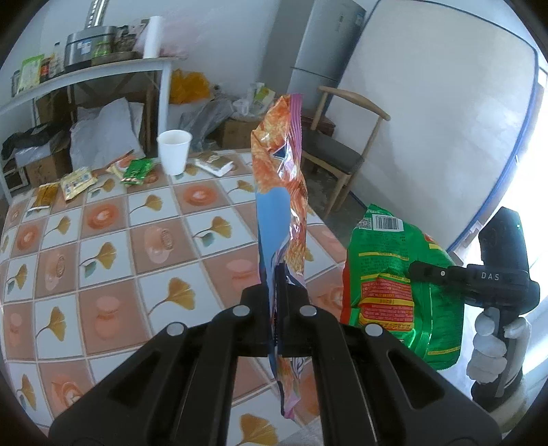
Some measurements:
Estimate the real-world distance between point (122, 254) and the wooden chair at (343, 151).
105 cm

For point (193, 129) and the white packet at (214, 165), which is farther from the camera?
Point (193, 129) sits farther back.

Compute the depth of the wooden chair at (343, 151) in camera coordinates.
Around 102 cm.

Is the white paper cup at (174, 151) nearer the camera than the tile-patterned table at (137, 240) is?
nope

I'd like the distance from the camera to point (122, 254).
Looks like 25 cm.

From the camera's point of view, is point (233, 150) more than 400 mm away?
yep

